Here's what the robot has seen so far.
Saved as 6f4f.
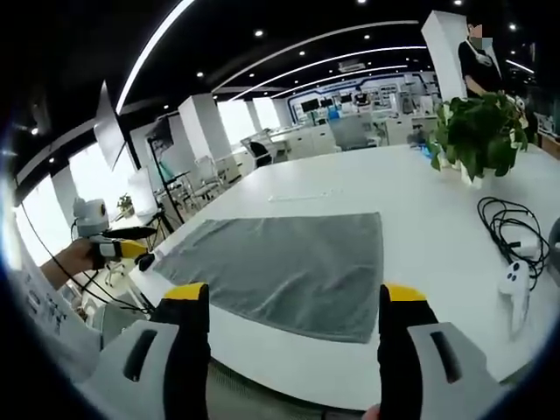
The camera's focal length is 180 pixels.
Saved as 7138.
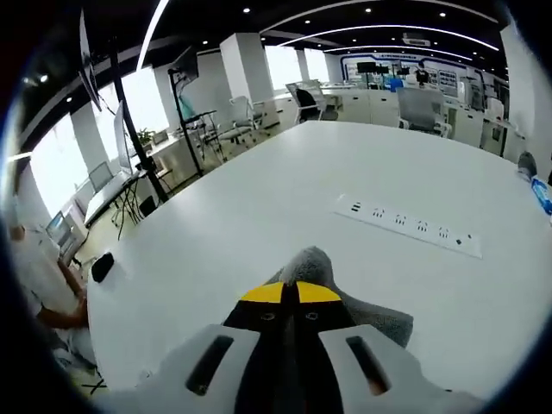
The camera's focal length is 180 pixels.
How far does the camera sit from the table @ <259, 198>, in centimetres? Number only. 39.3
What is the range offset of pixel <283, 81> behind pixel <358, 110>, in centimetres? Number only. 247.3
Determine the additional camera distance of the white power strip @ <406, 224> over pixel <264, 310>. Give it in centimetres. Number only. 17.1
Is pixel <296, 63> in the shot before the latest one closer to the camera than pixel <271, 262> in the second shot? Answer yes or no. No
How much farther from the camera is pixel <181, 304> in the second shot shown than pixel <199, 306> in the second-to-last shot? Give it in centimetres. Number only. 13.7
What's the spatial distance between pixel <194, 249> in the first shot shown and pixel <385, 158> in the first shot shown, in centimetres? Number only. 91.8
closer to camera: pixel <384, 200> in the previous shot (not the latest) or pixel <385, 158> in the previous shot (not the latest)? pixel <384, 200> in the previous shot (not the latest)
